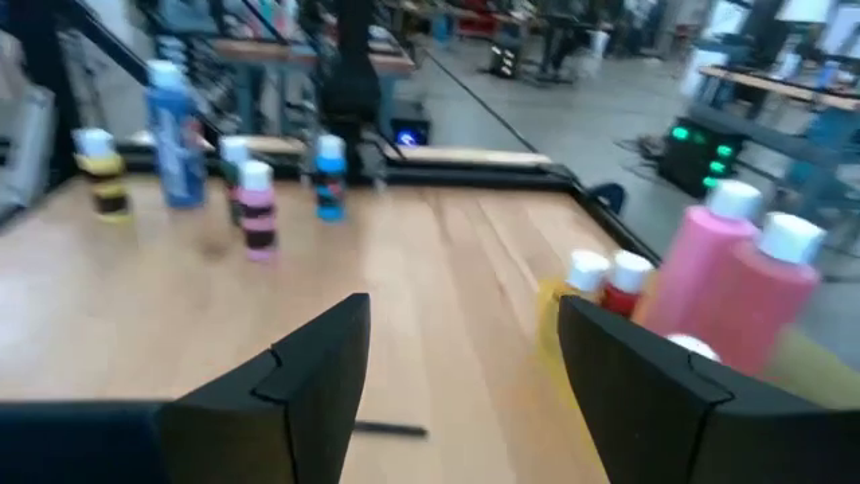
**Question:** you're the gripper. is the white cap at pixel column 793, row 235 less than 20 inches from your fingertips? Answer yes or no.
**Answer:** yes

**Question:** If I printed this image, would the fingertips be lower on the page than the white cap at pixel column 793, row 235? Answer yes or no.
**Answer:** yes

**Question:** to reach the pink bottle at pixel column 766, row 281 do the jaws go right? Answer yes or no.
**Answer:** yes

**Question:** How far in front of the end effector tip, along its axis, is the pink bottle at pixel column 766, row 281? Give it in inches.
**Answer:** 5.9 inches

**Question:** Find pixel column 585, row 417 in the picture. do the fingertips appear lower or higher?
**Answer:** higher

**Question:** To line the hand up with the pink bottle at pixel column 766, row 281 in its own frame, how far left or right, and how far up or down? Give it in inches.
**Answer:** 7.9 inches right and 2.6 inches down

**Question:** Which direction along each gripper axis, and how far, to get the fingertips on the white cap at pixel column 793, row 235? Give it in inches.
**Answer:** 8.4 inches right, 1.4 inches down and 6.1 inches forward

